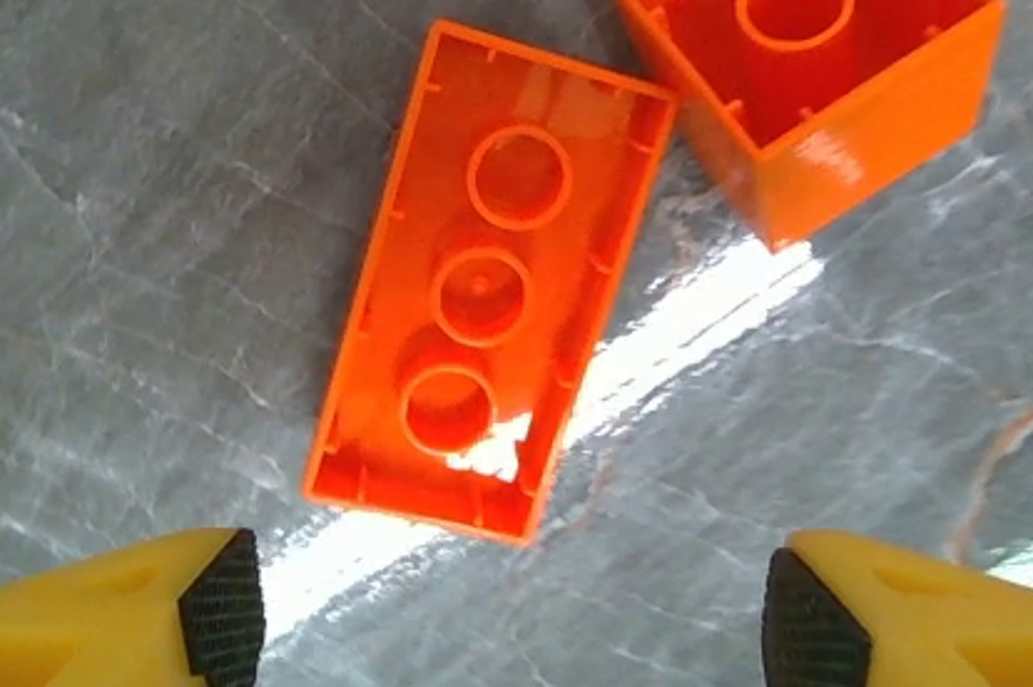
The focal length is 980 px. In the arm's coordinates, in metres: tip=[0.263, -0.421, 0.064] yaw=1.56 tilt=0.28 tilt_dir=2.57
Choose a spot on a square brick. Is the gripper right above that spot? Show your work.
Square brick: at (812, 38)
Going straight down, the gripper lands at: (474, 418)
Gap right in the image ≈ 0.037 m
Gap up in the image ≈ 0.048 m
Image right, in the arm's axes = (cos(yaw), sin(yaw)) = (cos(1.56), sin(1.56)) = (0.011, 1.000)
Image up, in the arm's axes = (-sin(yaw), cos(yaw)) = (-1.000, 0.011)
Move = gap right * image right + gap up * image up = 0.037 * (0.011, 1.000) + 0.048 * (-1.000, 0.011) = (-0.048, 0.038) m
Target = tip + move = (0.263, -0.421) + (-0.048, 0.038) = (0.215, -0.383) m
Distance to move = sqrt((-0.048)^2 + 0.038^2) = 0.061 m
Lined up (within 0.02 m)? 0.061 >= 0.02, so no
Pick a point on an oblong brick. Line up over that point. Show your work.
Oblong brick: at (486, 280)
Going straight down, the gripper lands at: (474, 418)
Gap right in the image ≈ 0.003 m
Gap up in the image ≈ 0.018 m
Image right, in the arm's axes = (cos(yaw), sin(yaw)) = (cos(1.56), sin(1.56)) = (0.011, 1.000)
Image up, in the arm's axes = (-sin(yaw), cos(yaw)) = (-1.000, 0.011)
Move = gap right * image right + gap up * image up = 0.003 * (0.011, 1.000) + 0.018 * (-1.000, 0.011) = (-0.018, 0.003) m
Target = tip + move = (0.263, -0.421) + (-0.018, 0.003) = (0.245, -0.418) m
Distance to move = sqrt((-0.018)^2 + 0.003^2) = 0.018 m
Lined up already (within 0.02 m)? 0.018 < 0.02, so yes
